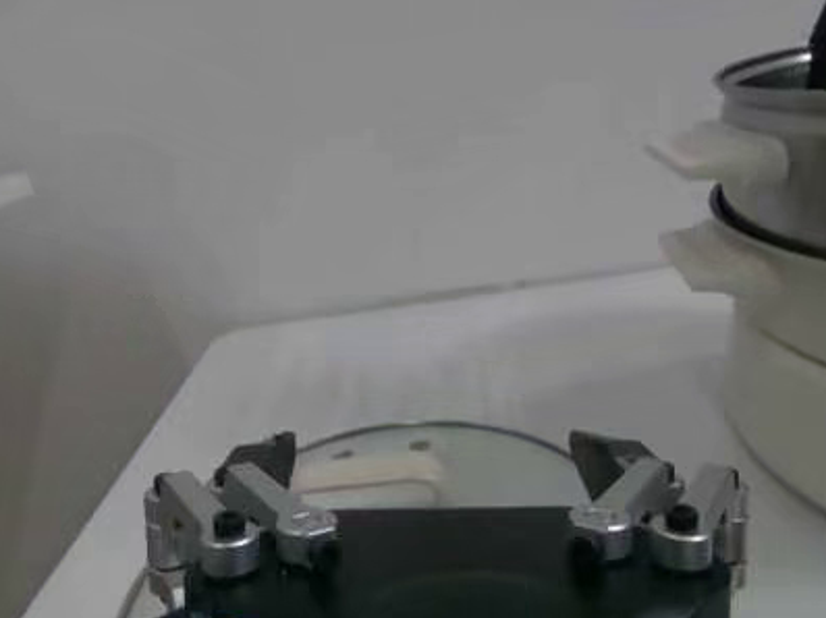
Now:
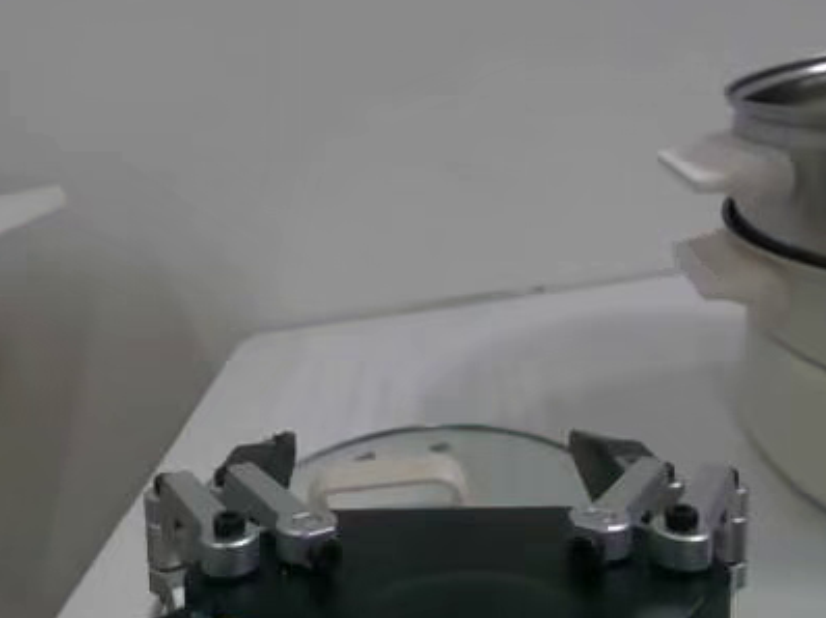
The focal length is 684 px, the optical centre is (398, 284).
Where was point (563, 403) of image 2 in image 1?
[546, 399]
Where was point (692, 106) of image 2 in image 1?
[677, 99]
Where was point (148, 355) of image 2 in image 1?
[121, 351]
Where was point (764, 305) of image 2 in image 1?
[755, 298]
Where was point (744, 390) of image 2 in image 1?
[731, 386]
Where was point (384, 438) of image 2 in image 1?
[363, 436]
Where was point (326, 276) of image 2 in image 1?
[305, 270]
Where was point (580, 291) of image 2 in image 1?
[563, 286]
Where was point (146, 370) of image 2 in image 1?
[119, 366]
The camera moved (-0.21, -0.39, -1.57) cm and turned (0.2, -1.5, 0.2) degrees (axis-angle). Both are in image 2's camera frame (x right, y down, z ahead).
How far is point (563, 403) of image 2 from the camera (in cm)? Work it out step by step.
Same point in image 1: (546, 399)
Lens distortion: small
Corrected for the turn = (546, 399) rotated by (-0.2, 1.5, -0.2) degrees = (565, 402)
Disparity in x = 565 - 563 = 2 px, too small to triangulate
Depth ~ 52.1 cm
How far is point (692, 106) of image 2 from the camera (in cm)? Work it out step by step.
Same point in image 1: (677, 99)
Lens distortion: small
Corrected for the turn = (677, 99) rotated by (-0.2, 1.5, -0.2) degrees = (697, 99)
Disparity in y = 99 - 106 = -7 px, too small to triangulate
Depth ~ 66.8 cm
